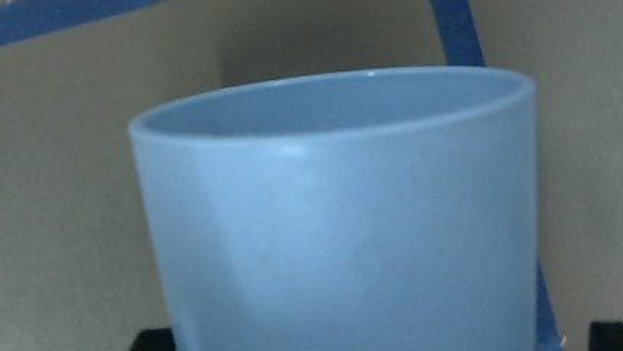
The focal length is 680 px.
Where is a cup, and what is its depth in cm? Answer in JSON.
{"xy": [342, 217], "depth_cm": 11.1}
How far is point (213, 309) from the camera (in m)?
0.121
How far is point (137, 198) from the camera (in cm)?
17.5
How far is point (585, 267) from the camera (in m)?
0.190
